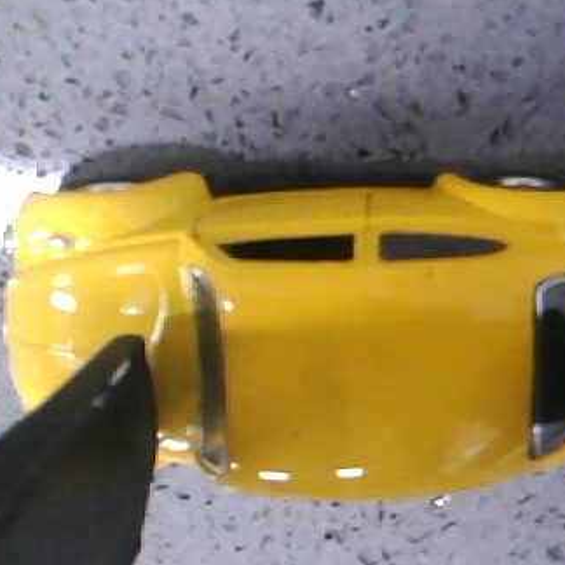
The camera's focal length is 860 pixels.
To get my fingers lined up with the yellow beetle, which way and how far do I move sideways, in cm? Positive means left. 0.4
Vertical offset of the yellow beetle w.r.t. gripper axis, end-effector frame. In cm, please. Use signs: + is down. -0.6
